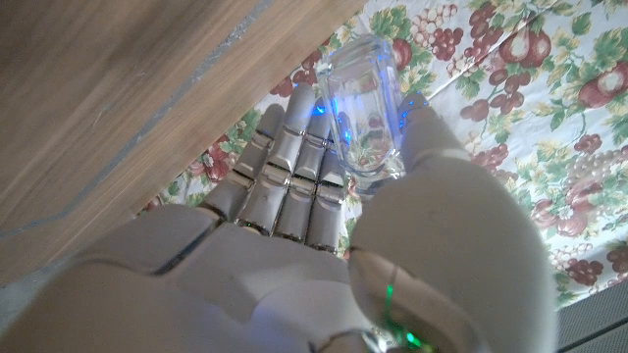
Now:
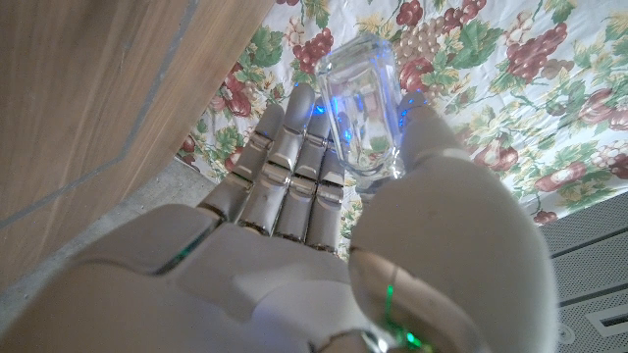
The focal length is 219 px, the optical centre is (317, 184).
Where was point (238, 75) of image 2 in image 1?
[224, 145]
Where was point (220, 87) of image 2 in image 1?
[202, 154]
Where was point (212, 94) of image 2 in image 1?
[192, 159]
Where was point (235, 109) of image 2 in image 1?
[214, 176]
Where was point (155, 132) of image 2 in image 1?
[116, 190]
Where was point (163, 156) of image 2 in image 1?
[119, 215]
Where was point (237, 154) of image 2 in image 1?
hidden
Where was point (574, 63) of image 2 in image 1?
[518, 175]
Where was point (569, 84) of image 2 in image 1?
[517, 192]
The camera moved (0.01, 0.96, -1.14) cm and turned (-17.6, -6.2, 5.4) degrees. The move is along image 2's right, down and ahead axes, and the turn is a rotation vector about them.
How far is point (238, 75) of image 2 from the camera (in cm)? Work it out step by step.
Match in image 1: (224, 145)
Lens distortion: small, but non-square pixels can throw off triangulation
Depth by eye ~ 51.5 cm
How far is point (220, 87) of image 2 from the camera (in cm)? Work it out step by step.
Match in image 1: (202, 154)
Lens distortion: small, but non-square pixels can throw off triangulation
Depth by eye ~ 53.5 cm
